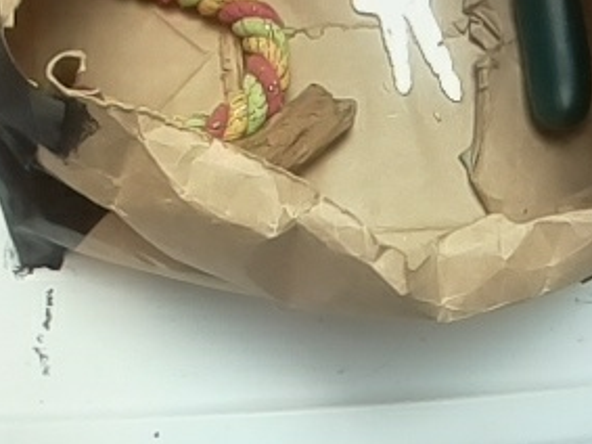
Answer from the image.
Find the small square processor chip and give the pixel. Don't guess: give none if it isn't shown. none
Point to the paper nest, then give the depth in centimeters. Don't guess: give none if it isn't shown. (450,271), 19 centimeters
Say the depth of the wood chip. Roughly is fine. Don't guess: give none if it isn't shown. 29 centimeters
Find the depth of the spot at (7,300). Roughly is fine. 28 centimeters
